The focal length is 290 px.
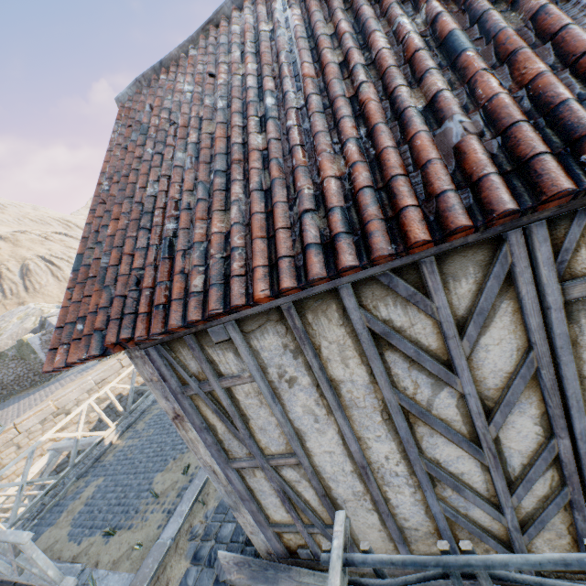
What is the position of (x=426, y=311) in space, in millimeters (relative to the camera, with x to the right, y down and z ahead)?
(769, 108, 1691)

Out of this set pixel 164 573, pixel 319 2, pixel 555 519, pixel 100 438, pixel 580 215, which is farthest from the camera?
pixel 100 438

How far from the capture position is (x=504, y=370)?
1.73 meters

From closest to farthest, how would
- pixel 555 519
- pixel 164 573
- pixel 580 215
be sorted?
pixel 580 215 < pixel 555 519 < pixel 164 573

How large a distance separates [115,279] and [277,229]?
182 centimetres

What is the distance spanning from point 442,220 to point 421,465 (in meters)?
1.77

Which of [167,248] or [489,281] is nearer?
[489,281]

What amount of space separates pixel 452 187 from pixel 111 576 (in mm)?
6020

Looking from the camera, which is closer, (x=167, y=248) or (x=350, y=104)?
(x=350, y=104)

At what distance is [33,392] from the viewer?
18.0 meters

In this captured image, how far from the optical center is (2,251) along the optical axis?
169ft

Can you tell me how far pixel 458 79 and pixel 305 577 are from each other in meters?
4.33

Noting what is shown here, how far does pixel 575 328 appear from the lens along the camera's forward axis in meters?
1.54

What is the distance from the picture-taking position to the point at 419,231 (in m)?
1.42

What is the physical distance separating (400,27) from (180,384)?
3.18 metres

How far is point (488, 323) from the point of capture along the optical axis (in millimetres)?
1651

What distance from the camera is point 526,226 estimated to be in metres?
1.41

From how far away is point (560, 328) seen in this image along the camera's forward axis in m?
1.53

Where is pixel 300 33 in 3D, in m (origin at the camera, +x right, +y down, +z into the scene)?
(0.07, -2.36, 2.67)

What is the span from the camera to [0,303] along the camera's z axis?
4269 centimetres

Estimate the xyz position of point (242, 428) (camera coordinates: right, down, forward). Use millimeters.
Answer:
(-436, 1159, 2514)

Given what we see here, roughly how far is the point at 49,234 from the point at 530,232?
7706 cm

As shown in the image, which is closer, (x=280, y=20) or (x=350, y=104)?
(x=350, y=104)
